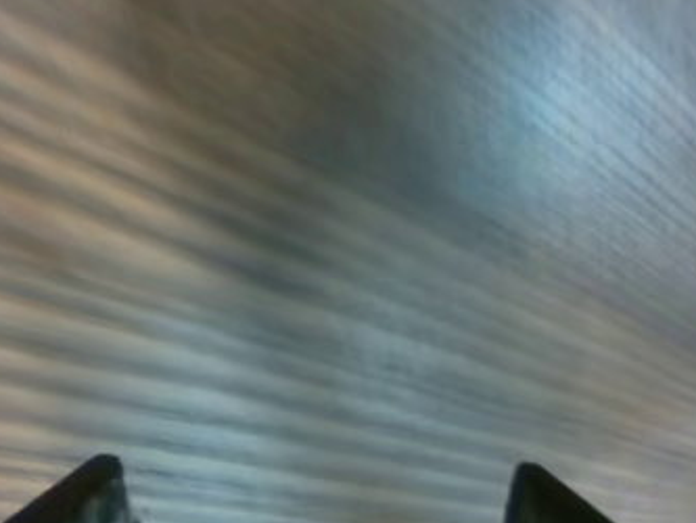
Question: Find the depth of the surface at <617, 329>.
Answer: 16.8cm

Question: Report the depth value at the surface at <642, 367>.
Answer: 18.2cm

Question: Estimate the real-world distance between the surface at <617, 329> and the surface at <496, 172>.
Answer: 6.6cm

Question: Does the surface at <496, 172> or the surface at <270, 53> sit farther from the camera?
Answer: the surface at <496, 172>

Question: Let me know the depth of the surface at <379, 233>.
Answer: 12.4cm

